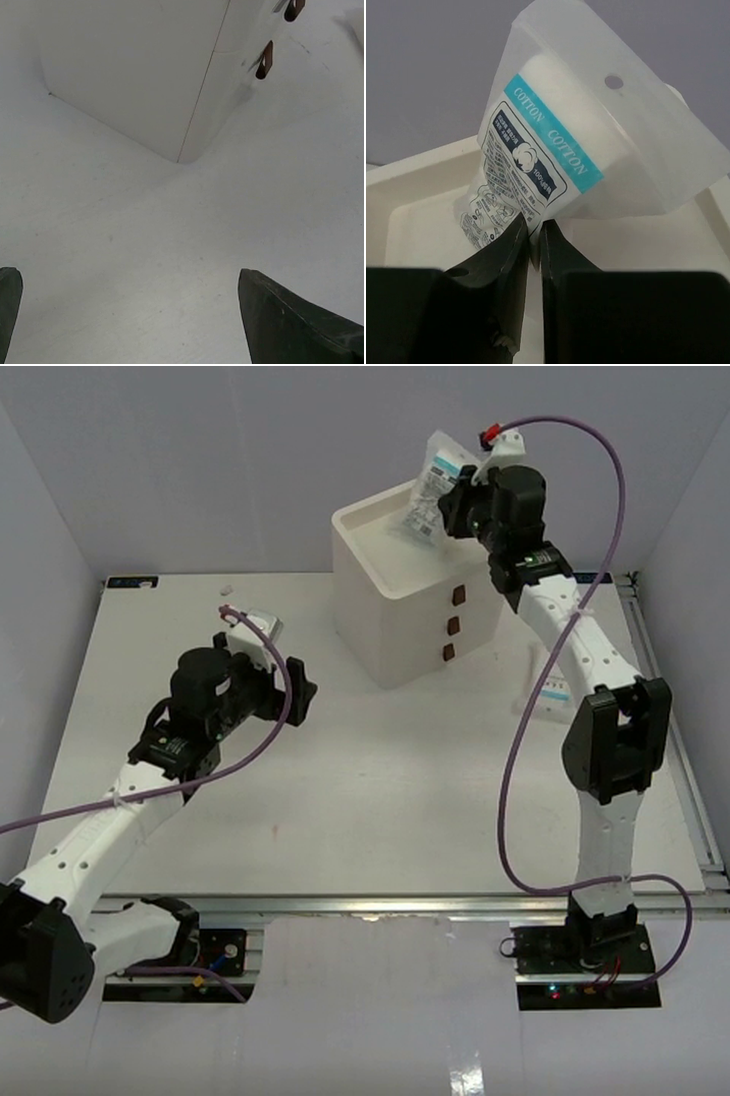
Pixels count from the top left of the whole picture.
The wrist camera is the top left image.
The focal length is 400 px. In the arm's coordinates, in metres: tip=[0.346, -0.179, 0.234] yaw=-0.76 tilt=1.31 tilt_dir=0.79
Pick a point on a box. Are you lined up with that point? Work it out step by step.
Box: at (130, 56)
Where the gripper would land if lowered straight down: (112, 355)
Offset right in the image ≈ 0.002 m
Offset up in the image ≈ 0.216 m
Image right, in the arm's axes = (cos(yaw), sin(yaw)) = (cos(-0.76), sin(-0.76)) = (0.725, -0.689)
Image up, in the arm's axes = (-sin(yaw), cos(yaw)) = (0.689, 0.725)
Move = offset right * image right + offset up * image up = 0.002 * (0.725, -0.689) + 0.216 * (0.689, 0.725) = (0.150, 0.155) m
Goal = tip + move = (0.346, -0.179) + (0.150, 0.155) = (0.496, -0.024) m
Length of the move = sqrt(0.150^2 + 0.155^2) = 0.216 m
Lined up (within 0.02 m)? 0.216 >= 0.02, so no
